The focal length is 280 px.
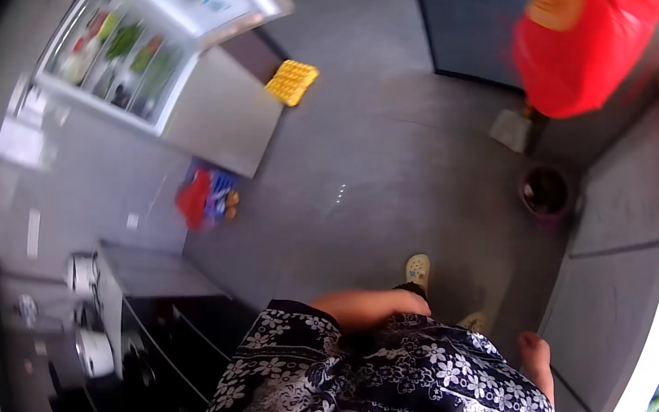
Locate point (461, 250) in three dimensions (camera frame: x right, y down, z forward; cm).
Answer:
(81.9, 27.5, 161.2)

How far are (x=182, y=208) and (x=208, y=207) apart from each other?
0.309 m

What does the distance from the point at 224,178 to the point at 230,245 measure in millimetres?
446

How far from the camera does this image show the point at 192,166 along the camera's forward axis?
6.197 feet

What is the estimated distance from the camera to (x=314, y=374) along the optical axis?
0.593 feet

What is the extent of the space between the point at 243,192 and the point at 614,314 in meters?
1.998

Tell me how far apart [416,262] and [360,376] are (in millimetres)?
1023

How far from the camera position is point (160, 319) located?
3.206 ft

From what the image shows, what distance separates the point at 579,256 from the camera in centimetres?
72.5

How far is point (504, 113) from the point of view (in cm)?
119.7

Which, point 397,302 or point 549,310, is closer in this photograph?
point 397,302

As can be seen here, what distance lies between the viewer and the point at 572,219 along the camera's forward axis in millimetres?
900

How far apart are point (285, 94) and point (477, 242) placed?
1.515 m

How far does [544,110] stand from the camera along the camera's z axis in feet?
1.554

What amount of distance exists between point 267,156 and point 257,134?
0.584ft

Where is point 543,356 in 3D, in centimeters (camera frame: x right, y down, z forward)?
(39.3, 28.7, 36.2)

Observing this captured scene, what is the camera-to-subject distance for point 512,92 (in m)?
1.175

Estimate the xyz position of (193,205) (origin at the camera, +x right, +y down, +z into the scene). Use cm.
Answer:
(-98.5, -1.7, 185.7)

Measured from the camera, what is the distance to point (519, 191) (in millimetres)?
975
